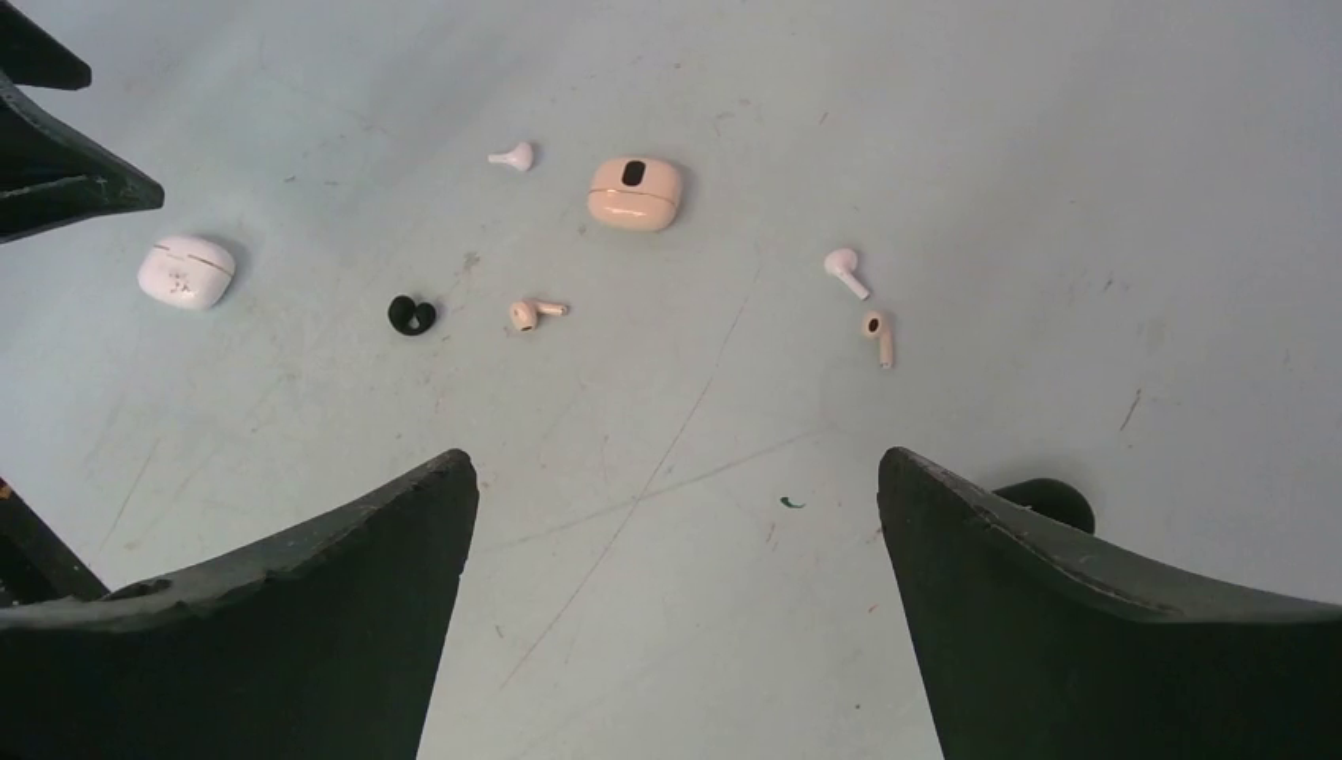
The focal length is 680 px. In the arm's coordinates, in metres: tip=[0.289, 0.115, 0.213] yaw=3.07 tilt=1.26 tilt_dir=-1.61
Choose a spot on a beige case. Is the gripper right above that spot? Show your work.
Beige case: at (630, 197)
Where the gripper would land: (723, 567)
Offset right in the image: about -0.046 m
Offset up in the image: about 0.204 m
Image right, in the arm's axes = (cos(yaw), sin(yaw)) = (cos(3.07), sin(3.07)) = (-0.997, 0.072)
Image up, in the arm's axes = (-sin(yaw), cos(yaw)) = (-0.072, -0.997)
Move = offset right * image right + offset up * image up = -0.046 * (-0.997, 0.072) + 0.204 * (-0.072, -0.997) = (0.031, -0.207) m
Target = tip + move = (0.289, 0.115) + (0.031, -0.207) = (0.320, -0.092) m
Length of the move = sqrt(0.031^2 + (-0.207)^2) = 0.209 m
Lined up (within 0.02 m)? 0.209 >= 0.02, so no
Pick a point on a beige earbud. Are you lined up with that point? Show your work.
Beige earbud: at (874, 323)
Where the gripper would land: (723, 567)
Offset right in the image: about 0.085 m
Offset up in the image: about 0.123 m
Image right, in the arm's axes = (cos(yaw), sin(yaw)) = (cos(3.07), sin(3.07)) = (-0.997, 0.072)
Image up, in the arm's axes = (-sin(yaw), cos(yaw)) = (-0.072, -0.997)
Move = offset right * image right + offset up * image up = 0.085 * (-0.997, 0.072) + 0.123 * (-0.072, -0.997) = (-0.094, -0.117) m
Target = tip + move = (0.289, 0.115) + (-0.094, -0.117) = (0.195, -0.002) m
Length of the move = sqrt((-0.094)^2 + (-0.117)^2) = 0.150 m
Lined up (within 0.02 m)? 0.150 >= 0.02, so no
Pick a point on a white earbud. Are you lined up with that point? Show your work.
White earbud: at (841, 262)
Where the gripper would land: (723, 567)
Offset right in the image: about 0.071 m
Offset up in the image: about 0.164 m
Image right, in the arm's axes = (cos(yaw), sin(yaw)) = (cos(3.07), sin(3.07)) = (-0.997, 0.072)
Image up, in the arm's axes = (-sin(yaw), cos(yaw)) = (-0.072, -0.997)
Move = offset right * image right + offset up * image up = 0.071 * (-0.997, 0.072) + 0.164 * (-0.072, -0.997) = (-0.083, -0.158) m
Target = tip + move = (0.289, 0.115) + (-0.083, -0.158) = (0.206, -0.043) m
Length of the move = sqrt((-0.083)^2 + (-0.158)^2) = 0.178 m
Lined up (within 0.02 m)? 0.178 >= 0.02, so no
